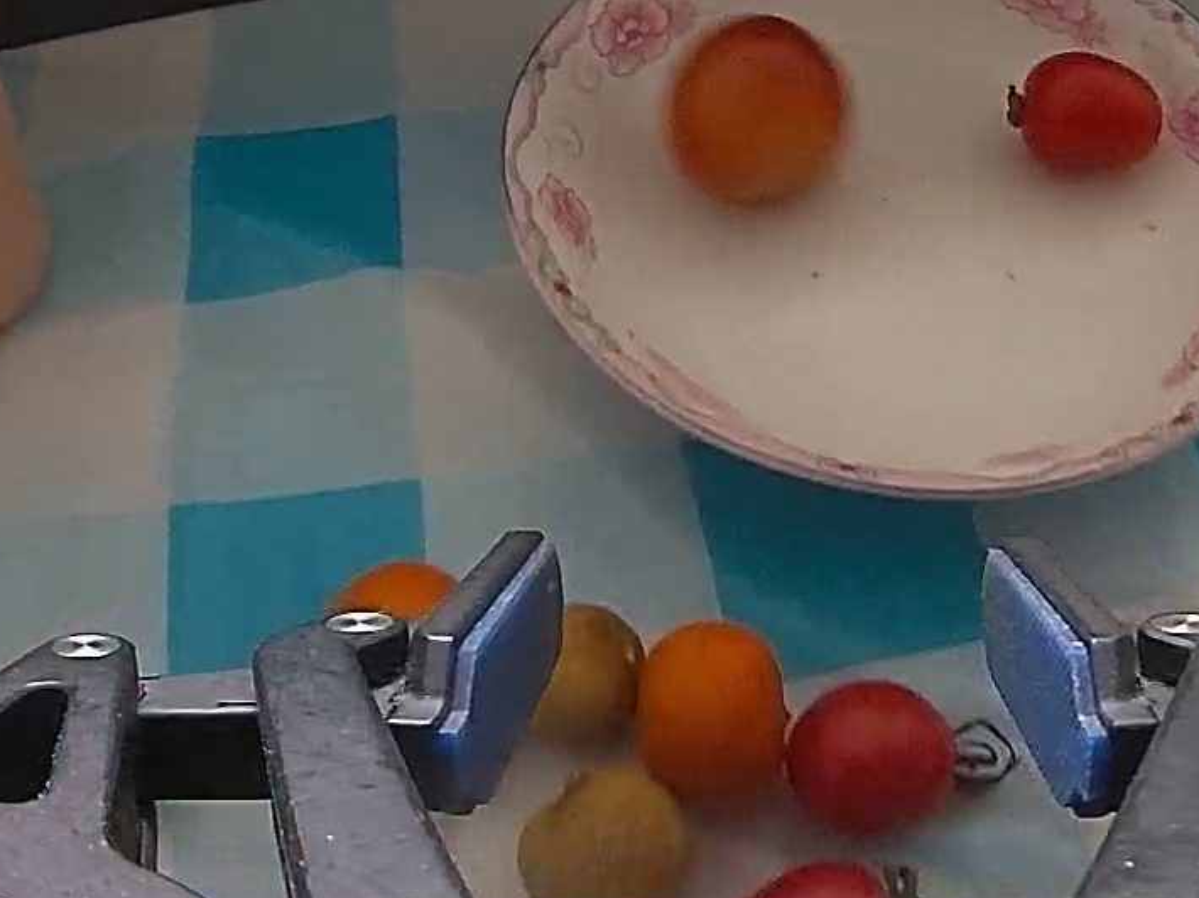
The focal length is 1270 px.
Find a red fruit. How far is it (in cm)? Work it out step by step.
Position in the image: (1090, 110)
Edges: (1018, 95), (1159, 142)
Span in pixels = √((1159 - 1018)² + (142 - 95)²) = 149 px
Physical span ≈ 3.6 cm
Distance = focal length · physical span / span in pixels = 1270 · 3.6 / 149 = 30.7 cm
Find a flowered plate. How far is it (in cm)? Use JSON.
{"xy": [954, 385], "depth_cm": 26.0}
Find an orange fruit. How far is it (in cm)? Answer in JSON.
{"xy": [755, 110], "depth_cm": 27.8}
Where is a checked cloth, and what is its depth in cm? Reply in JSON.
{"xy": [245, 318], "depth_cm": 26.6}
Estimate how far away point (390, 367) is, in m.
0.262
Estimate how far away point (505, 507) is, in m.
0.242
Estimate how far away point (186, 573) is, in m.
0.225
